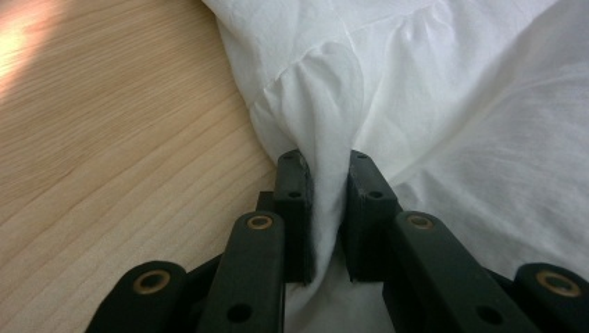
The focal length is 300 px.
depth reading for the spot at (x=449, y=121) - 12 cm
depth reading for the spot at (x=143, y=194) - 11 cm
depth reading for the spot at (x=22, y=135) - 12 cm
depth reading for the spot at (x=331, y=183) - 9 cm
depth reading for the spot at (x=282, y=262) - 6 cm
depth reading for the spot at (x=72, y=179) - 11 cm
the spot at (x=395, y=235) distance from lens - 7 cm
